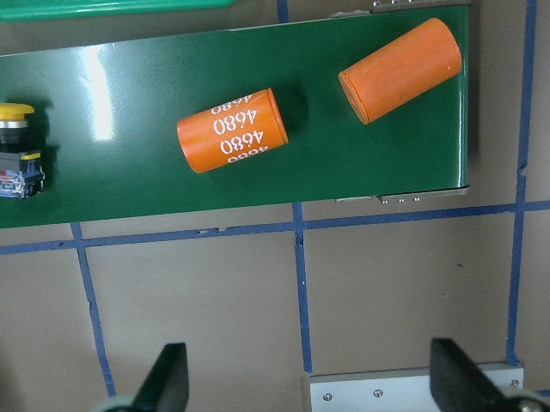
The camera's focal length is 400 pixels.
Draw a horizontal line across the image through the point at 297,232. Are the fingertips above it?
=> No
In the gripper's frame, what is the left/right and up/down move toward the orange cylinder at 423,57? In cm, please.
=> Right: 9.9cm, then up: 15.4cm
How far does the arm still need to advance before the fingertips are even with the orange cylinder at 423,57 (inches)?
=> 6.4in
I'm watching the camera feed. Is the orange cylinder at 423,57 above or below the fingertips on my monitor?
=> Above
